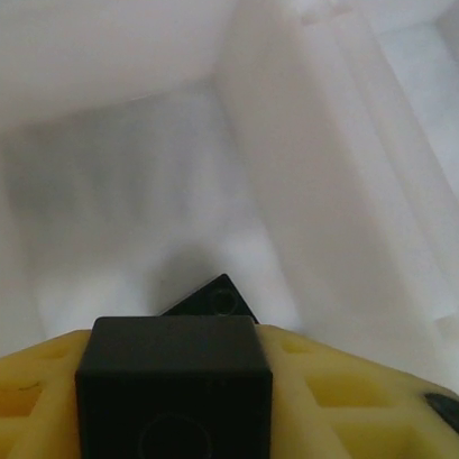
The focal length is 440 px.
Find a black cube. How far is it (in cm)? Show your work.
Position in the image: (174, 386)
Endpoints: (76, 386), (272, 386)
Apparent span = 272 - 76 = 196 px
True span ≈ 3.1 cm
Depth = focal length * true span / apparent span = 440 * 3.1 / 196 = 7.0 cm
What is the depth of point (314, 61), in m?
0.120
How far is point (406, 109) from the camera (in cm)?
11.7
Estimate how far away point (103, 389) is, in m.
0.069
